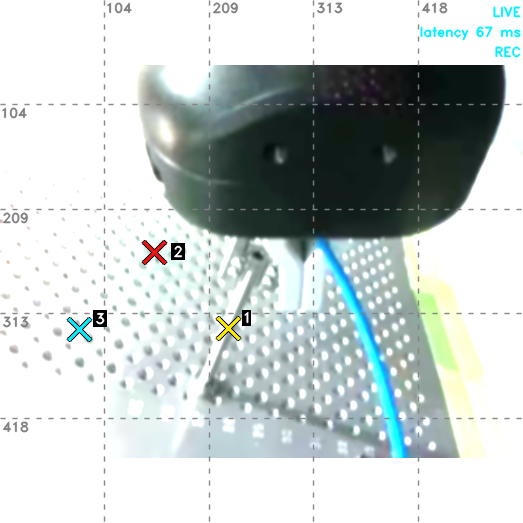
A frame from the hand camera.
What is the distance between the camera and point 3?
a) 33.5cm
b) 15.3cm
a
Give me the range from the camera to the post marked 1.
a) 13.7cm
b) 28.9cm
b
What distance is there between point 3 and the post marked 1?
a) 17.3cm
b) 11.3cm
b
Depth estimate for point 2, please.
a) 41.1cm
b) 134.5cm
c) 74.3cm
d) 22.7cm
a
